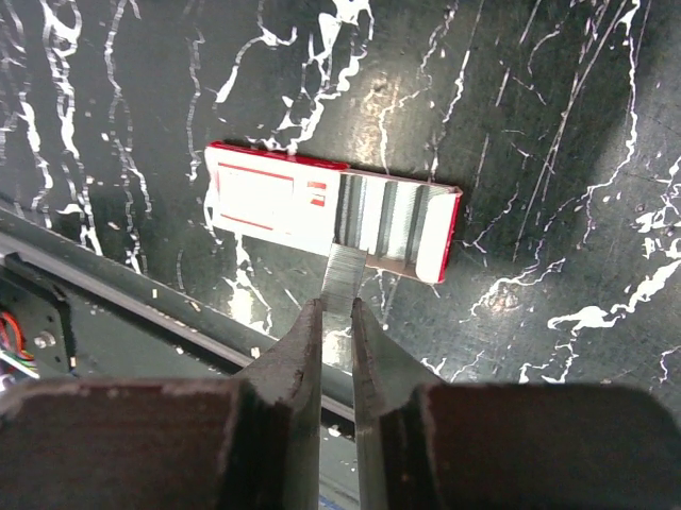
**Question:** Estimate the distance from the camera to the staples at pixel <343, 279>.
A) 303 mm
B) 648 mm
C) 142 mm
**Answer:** C

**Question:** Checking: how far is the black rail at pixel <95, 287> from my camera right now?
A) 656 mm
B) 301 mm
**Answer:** B

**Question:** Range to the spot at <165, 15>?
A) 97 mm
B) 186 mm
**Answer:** B

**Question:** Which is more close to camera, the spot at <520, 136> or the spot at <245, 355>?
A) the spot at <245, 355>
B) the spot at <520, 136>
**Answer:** B

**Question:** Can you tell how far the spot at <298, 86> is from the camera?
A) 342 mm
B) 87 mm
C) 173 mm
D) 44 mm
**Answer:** C

